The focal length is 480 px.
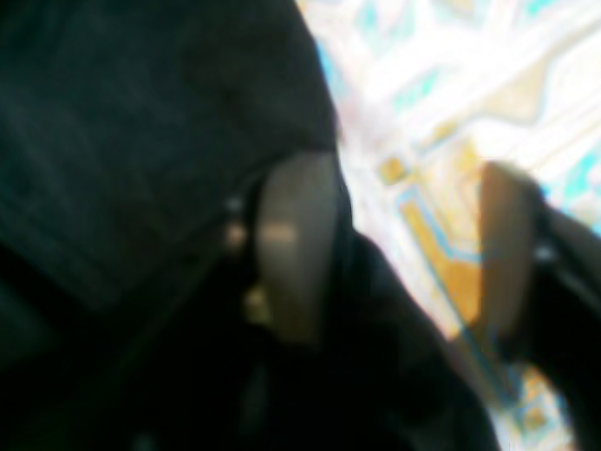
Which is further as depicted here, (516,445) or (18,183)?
(18,183)

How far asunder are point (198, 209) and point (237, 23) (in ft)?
0.153

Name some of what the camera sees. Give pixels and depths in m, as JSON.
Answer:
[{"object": "t-shirt", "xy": [61, 81], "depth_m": 0.132}]

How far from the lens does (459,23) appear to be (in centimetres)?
11.8

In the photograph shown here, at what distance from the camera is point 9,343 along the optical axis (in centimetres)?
13.5

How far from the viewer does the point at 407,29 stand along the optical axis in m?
0.121

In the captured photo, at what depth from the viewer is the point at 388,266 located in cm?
12.1

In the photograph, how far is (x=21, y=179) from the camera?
134 mm

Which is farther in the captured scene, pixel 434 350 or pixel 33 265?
pixel 33 265

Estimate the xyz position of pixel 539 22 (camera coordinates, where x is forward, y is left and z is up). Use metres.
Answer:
(0.112, -0.061, 0.052)

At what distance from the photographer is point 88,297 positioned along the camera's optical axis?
0.131m

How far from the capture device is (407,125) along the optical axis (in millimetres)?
122

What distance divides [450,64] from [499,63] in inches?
0.50

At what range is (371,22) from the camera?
12.4 centimetres

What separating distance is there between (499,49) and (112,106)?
3.89 inches

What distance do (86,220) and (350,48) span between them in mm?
80

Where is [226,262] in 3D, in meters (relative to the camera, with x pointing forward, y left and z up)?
(0.083, 0.011, -0.006)
